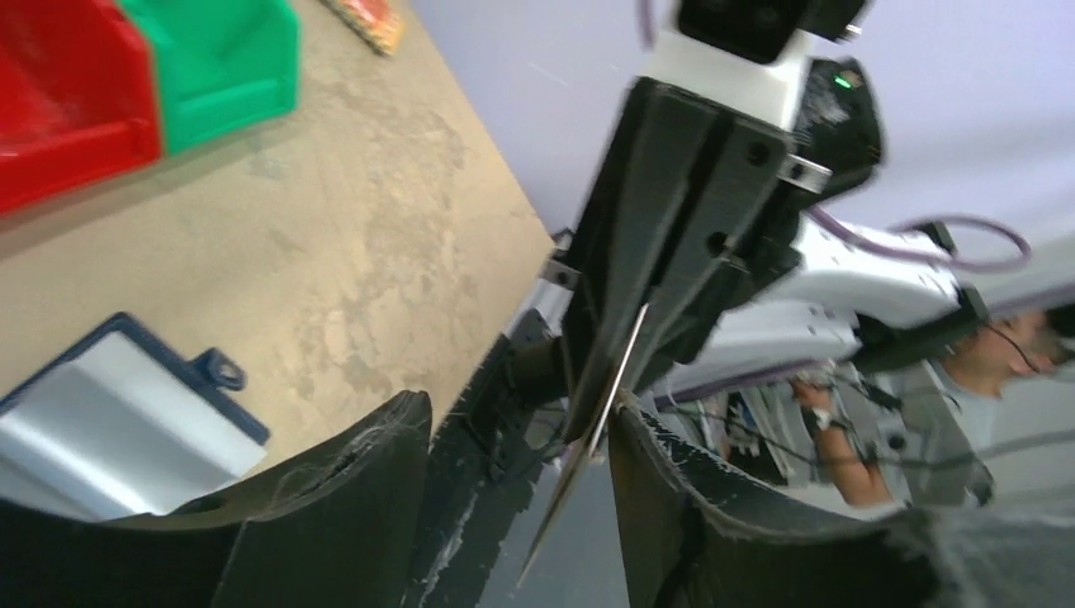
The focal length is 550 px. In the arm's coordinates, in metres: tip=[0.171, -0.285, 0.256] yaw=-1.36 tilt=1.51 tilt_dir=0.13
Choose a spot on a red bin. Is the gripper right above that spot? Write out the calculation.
Red bin: at (76, 138)
Spot straight below the gripper: (139, 539)
Error right in the picture ≈ -0.113 m
Error up in the picture ≈ 0.154 m
Picture right, in the arm's axes = (cos(yaw), sin(yaw)) = (cos(-1.36), sin(-1.36)) = (0.209, -0.978)
Picture up, in the arm's axes = (-sin(yaw), cos(yaw)) = (0.978, 0.209)
Move = error right × picture right + error up × picture up = -0.113 × (0.209, -0.978) + 0.154 × (0.978, 0.209) = (0.127, 0.143) m
New position = tip + move = (0.171, -0.285) + (0.127, 0.143) = (0.298, -0.142) m
Distance to move = √(0.127² + 0.143²) = 0.191 m
Lined up (within 0.02 m)? 0.191 ≥ 0.02, so no
